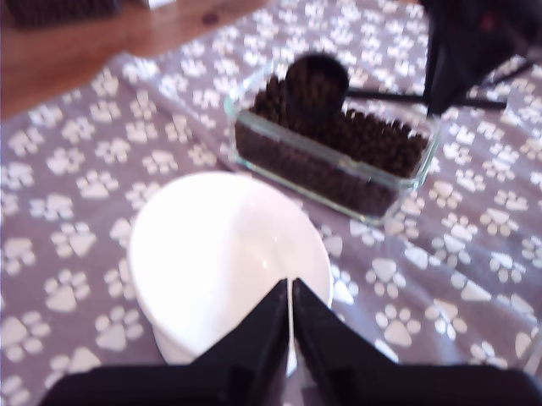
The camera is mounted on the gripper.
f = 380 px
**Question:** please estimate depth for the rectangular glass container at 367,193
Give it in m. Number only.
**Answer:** 0.325

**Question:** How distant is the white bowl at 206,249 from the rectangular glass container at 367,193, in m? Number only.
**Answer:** 0.147

